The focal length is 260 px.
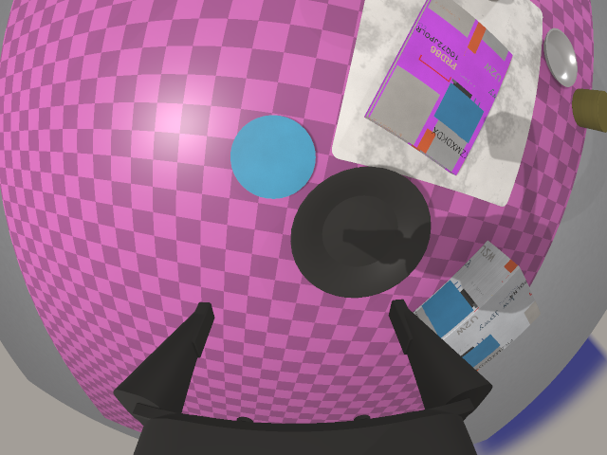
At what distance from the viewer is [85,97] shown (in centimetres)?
21.3

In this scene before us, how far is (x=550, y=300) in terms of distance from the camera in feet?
4.88

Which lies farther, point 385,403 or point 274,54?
point 385,403

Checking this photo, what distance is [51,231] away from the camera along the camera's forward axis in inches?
11.10

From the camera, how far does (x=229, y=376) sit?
0.40 meters

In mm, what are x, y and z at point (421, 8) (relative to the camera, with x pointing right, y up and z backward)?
(125, 232, -189)

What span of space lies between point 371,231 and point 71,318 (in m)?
0.57

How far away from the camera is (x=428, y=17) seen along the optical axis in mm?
182

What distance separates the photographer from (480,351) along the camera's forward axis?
294mm

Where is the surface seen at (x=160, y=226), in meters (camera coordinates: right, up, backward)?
(-0.171, 0.002, -0.284)

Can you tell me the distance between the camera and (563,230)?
3.996 ft

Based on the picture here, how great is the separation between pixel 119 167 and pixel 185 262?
14.4cm

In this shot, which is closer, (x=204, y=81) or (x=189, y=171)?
(x=204, y=81)

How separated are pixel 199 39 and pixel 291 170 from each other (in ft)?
0.56

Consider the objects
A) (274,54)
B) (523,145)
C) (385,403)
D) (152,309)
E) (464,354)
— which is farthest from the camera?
(385,403)

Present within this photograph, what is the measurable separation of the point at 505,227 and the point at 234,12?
425 mm

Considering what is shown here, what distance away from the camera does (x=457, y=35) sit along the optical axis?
187 mm
